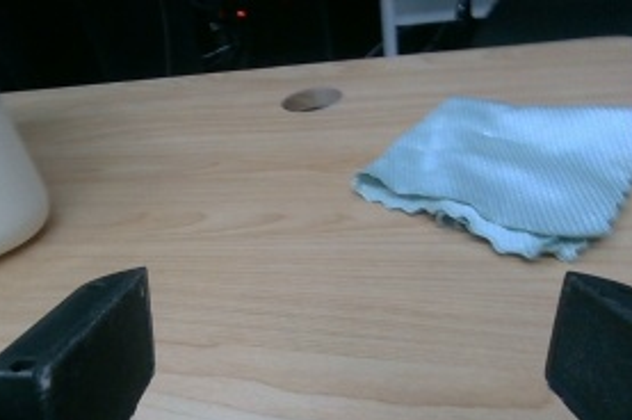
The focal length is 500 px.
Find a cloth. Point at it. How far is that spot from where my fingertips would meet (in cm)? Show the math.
Where the fingertips would meet: at (339, 302), depth ≈ 11.2 cm
Cloth: at (512, 172), depth ≈ 25.5 cm
Forward = object depth - fingertip depth = 25.5 - 11.2 = 14.3 cm
Right of the fingertips ≈ 10.0 cm
Down from the fingertips ≈ -5.9 cm
Straight-line distance = √(forward² + right² + down²) = √(14.3² + 10.0² + (-5.9)²) = 18.4 cm
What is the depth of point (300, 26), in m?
1.682
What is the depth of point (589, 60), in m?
0.366
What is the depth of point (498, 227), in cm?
22.9
